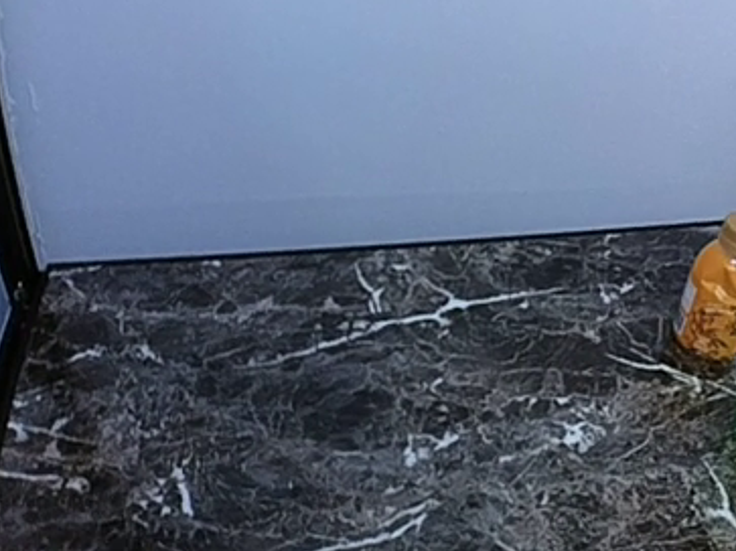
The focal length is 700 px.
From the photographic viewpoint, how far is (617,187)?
686 millimetres

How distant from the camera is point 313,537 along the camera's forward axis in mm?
396

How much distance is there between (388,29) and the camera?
55.3 centimetres

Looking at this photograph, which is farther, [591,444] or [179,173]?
[179,173]

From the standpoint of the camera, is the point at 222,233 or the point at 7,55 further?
the point at 222,233

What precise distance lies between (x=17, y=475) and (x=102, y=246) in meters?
0.268

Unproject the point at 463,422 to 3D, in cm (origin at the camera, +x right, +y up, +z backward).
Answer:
(6.5, -10.2, -47.4)

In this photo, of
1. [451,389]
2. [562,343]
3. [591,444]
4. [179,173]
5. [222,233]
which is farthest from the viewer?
[222,233]

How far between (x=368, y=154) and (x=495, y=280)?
0.160 meters

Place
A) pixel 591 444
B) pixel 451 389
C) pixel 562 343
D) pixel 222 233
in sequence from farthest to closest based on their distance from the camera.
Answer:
pixel 222 233, pixel 562 343, pixel 451 389, pixel 591 444

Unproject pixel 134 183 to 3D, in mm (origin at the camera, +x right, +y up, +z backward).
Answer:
(-209, 79, -597)

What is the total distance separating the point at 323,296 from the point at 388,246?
0.404ft

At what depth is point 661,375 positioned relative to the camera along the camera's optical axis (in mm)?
511

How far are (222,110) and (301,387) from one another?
0.798 feet

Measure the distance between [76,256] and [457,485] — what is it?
417 mm

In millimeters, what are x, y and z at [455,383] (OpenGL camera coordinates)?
(63, -80, -504)

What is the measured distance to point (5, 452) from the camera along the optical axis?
42.7 cm

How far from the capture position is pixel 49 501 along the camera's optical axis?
400 mm

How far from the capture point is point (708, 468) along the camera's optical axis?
43.3 centimetres

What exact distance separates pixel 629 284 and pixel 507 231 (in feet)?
0.464

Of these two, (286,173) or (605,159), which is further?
(605,159)

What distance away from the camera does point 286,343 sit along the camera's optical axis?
0.534 meters

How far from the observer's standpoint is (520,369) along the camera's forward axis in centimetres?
51.7
